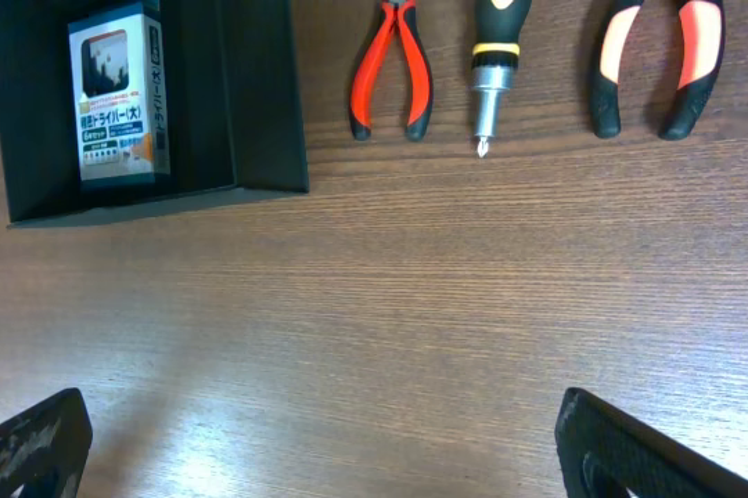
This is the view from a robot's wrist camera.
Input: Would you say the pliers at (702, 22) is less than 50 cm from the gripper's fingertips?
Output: yes
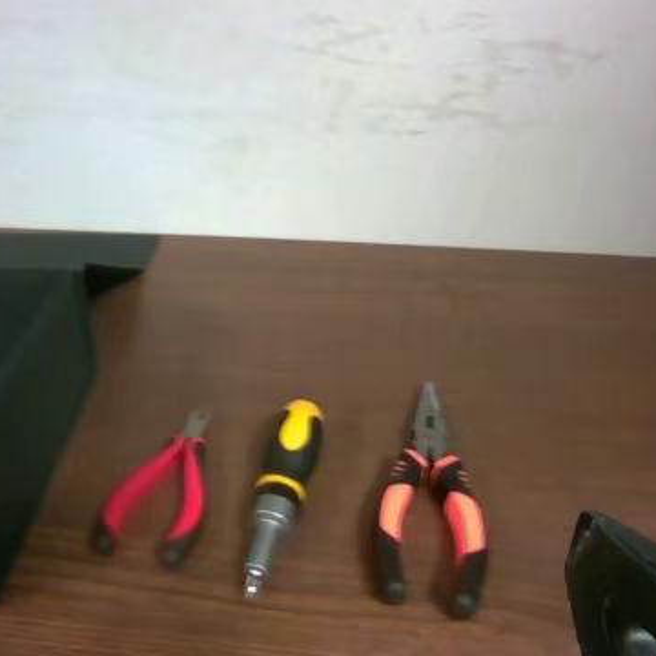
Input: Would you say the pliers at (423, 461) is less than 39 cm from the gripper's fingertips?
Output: yes
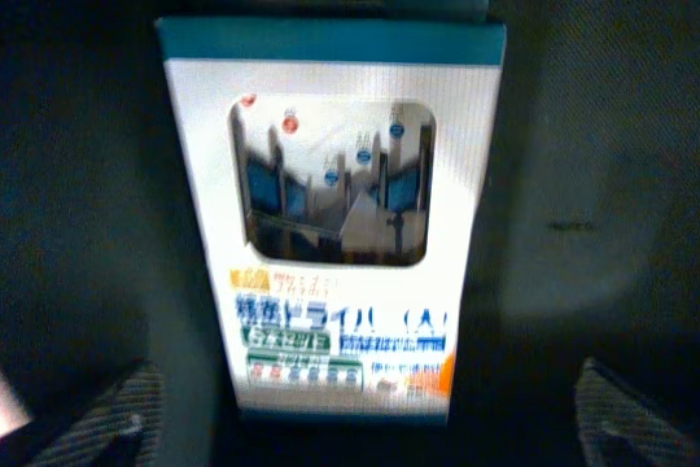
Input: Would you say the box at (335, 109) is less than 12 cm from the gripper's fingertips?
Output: yes
